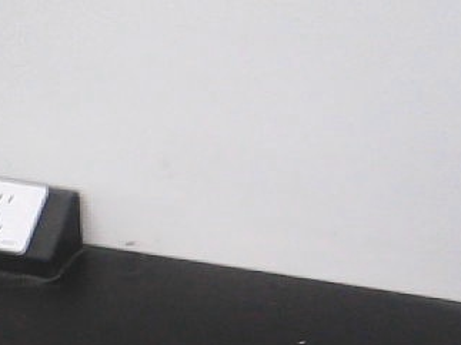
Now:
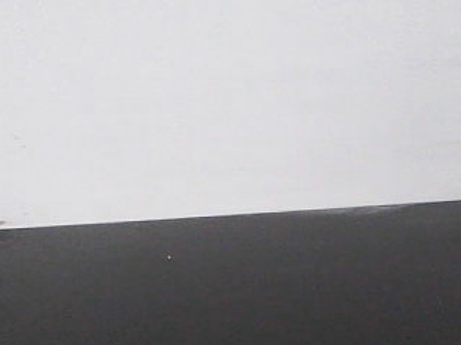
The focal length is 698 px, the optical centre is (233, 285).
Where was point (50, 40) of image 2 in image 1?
[224, 75]
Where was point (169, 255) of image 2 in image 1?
[303, 338]
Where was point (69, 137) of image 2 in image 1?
[220, 175]
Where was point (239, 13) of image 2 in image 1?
[442, 84]
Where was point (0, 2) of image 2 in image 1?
[180, 25]
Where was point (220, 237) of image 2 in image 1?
[361, 322]
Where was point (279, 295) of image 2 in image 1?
out of view
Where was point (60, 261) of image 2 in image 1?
[187, 317]
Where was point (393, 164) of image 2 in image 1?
out of view
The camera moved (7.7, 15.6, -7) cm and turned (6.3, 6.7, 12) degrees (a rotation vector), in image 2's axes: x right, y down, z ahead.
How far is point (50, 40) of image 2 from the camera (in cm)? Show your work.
Same point in image 1: (224, 75)
Lens distortion: small
Without the rotation = (224, 75) rotated by (-6.3, -6.7, -12) degrees = (109, 169)
Disparity in y = 169 - 40 = 129 px
Pixels from centre = 169 - 285 = -116 px
Depth = (focal length * move down - pixels from centre * move ahead) / disparity = (698 * 15.6 - (-116) * (-7)) / 129 = (10888.8 - 812) / 129 = 10076.8 / 129 = 78.1 cm
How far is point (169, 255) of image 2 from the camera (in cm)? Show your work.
Same point in image 1: (303, 338)
Lens distortion: small
Without the rotation = (303, 338) rotated by (-6.3, -6.7, -12) degrees = (240, 408)
Disparity in y = 408 - 255 = 153 px
Pixels from centre = 408 - 285 = 123 px
Depth = (focal length * move down - pixels from centre * move ahead) / disparity = (698 * 15.6 - 123 * (-7)) / 153 = (10888.8 - (-861)) / 153 = 11749.8 / 153 = 76.8 cm
